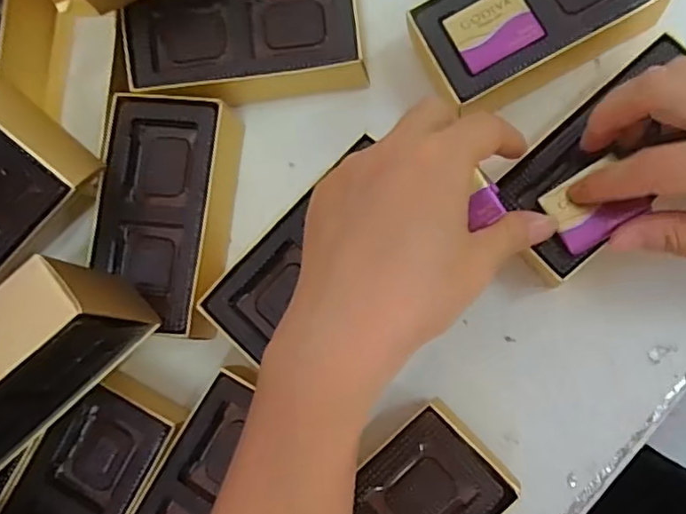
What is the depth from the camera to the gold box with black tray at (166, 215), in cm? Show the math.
Edge pixels: (194, 97), (161, 333)
True span parallel to the image plane: about 11.8 cm
Apparent span = sqrt((194 - 161)^2 + (333 - 97)^2) = 238 px
Focal length: about 590 px
Depth = focal length * true span / apparent span = 590 * 11.8 / 238 = 29.3 cm
